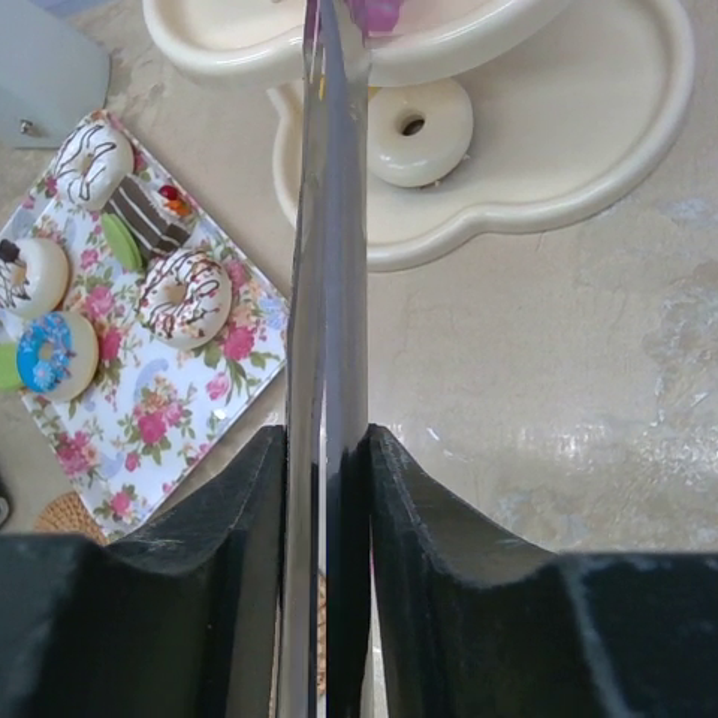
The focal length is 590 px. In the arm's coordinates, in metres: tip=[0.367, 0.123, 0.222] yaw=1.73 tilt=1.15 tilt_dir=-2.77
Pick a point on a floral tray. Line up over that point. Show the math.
Floral tray: pixel (159, 404)
Spot straight below the gripper: (487, 474)
Error right in the picture ≈ -0.229 m
Error up in the picture ≈ 0.054 m
Picture right, in the arm's axes = (cos(yaw), sin(yaw)) = (cos(1.73), sin(1.73)) = (-0.159, 0.987)
Picture up, in the arm's axes = (-sin(yaw), cos(yaw)) = (-0.987, -0.159)
Move = error right × picture right + error up × picture up = -0.229 × (-0.159, 0.987) + 0.054 × (-0.987, -0.159) = (-0.017, -0.235) m
Goal = tip + move = (0.367, 0.123) + (-0.017, -0.235) = (0.350, -0.112) m
Length of the move = √((-0.017)² + (-0.235)²) = 0.236 m
Already lined up (within 0.02 m)? 0.236 ≥ 0.02, so no
